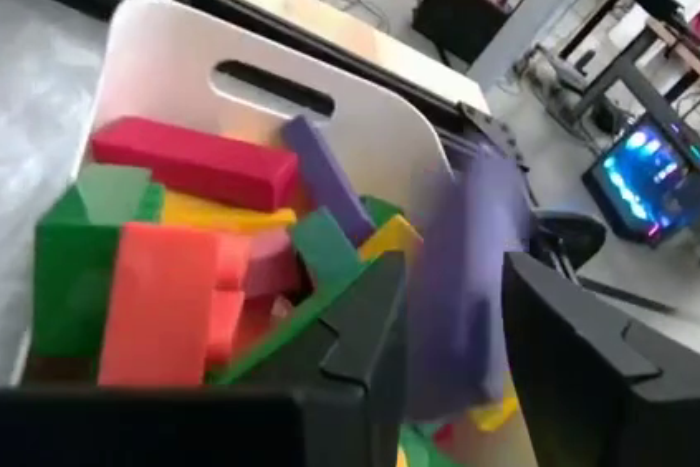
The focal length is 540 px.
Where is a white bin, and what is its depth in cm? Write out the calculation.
Position in the image: (166, 45)
Endpoints: (104, 60), (445, 157)
Apparent size = √((445 - 104)² + (157 - 60)²) = 355 px
Actual size ≈ 14.0 cm
Depth = focal length · actual size / apparent size = 540 · 14.0 / 355 = 21.3 cm
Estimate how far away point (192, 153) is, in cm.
19.5
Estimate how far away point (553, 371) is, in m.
0.078
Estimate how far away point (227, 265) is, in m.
0.115
